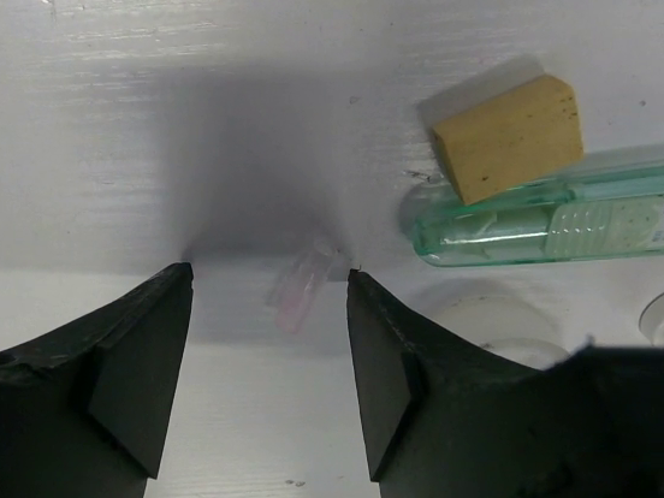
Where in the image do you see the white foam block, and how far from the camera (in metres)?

This image doesn't seem to have a white foam block in it.

How distant is the tan block from the gripper fingertips? [metres] Tell me briefly.

Around 0.080 m to the tan block.

